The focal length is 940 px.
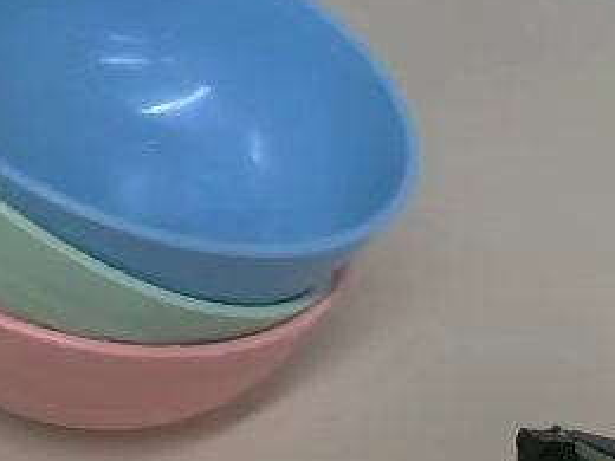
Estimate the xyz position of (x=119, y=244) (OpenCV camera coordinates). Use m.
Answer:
(-0.037, 0.003, 0.184)

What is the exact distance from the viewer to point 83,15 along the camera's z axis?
0.280 metres

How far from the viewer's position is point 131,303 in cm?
19.0

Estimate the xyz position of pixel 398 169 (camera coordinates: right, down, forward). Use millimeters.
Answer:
(23, -15, 256)

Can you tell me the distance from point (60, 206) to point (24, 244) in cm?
1.2

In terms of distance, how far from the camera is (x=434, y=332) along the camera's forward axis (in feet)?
1.068

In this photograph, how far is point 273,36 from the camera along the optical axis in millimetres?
296

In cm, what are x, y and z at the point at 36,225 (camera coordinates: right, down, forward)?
(-5.4, -0.1, 18.3)

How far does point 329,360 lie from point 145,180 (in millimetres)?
81

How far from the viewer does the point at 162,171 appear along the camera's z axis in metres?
0.282

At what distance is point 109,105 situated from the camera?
0.284m

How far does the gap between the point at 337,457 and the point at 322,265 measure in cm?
7.5

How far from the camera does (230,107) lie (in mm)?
295

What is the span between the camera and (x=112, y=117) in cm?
28.3

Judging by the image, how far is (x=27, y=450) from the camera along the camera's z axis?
22.5 cm
